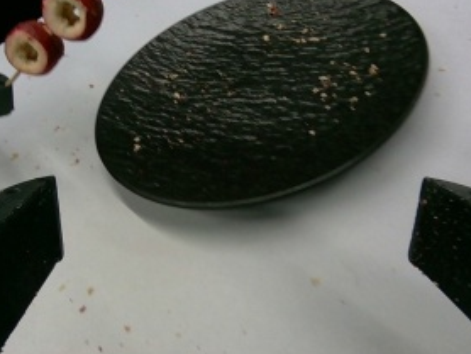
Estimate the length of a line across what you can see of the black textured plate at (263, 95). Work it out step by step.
Physical size: about 19.7 cm
Edges: (99, 149), (424, 41)
Size in pixels = sqrt((424 - 99)^2 + (149 - 41)^2) = 342 px
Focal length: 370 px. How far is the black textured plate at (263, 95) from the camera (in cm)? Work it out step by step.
Distance = focal length * physical size / size in pixels = 370 * 19.7 / 342 = 21.3 cm
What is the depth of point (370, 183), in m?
0.180
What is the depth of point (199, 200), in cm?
17.9
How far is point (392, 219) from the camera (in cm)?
16.4
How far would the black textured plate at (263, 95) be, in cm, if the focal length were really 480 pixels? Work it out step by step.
Distance = focal length * physical size / size in pixels = 480 * 19.7 / 342 = 27.6 cm
